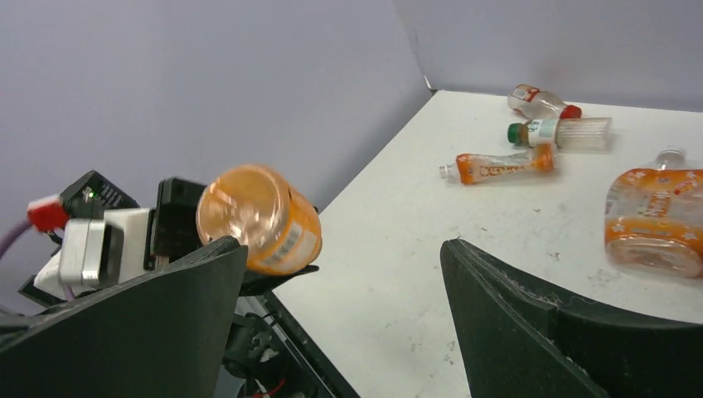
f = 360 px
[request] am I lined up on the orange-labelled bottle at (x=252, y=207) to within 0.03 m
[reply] no
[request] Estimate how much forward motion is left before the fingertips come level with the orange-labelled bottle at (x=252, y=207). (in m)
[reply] 0.051 m
